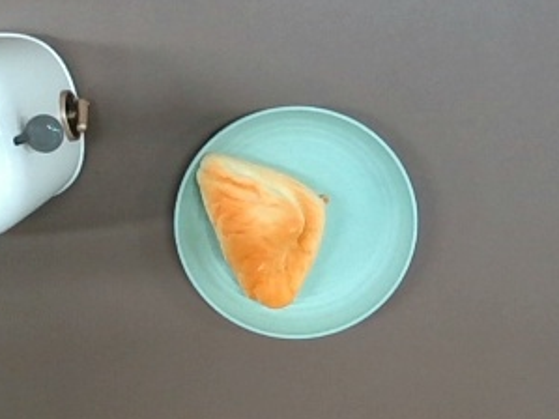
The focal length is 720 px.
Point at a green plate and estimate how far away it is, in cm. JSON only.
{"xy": [369, 238], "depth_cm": 60.2}
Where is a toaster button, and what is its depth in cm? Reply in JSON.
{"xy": [79, 116], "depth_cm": 55.0}
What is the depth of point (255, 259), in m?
0.573
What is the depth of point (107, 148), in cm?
59.5
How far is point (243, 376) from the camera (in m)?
0.642
